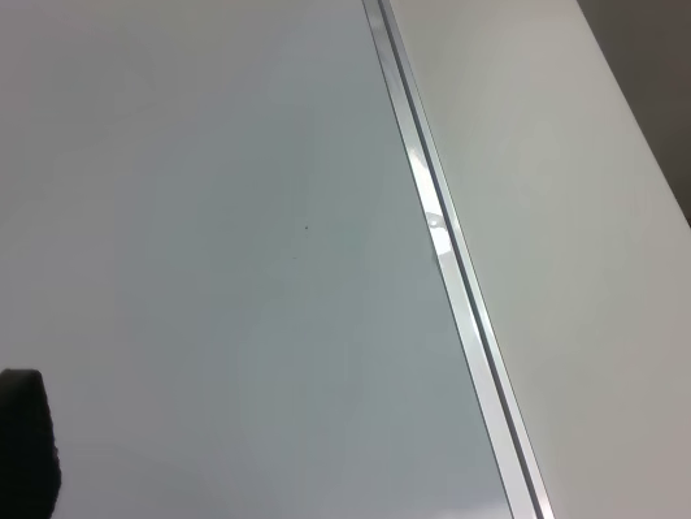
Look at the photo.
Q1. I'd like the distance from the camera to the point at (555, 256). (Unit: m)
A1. approximately 0.424 meters

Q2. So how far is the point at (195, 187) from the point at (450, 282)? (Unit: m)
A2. approximately 0.153 meters

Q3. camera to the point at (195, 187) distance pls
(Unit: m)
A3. approximately 0.448 meters

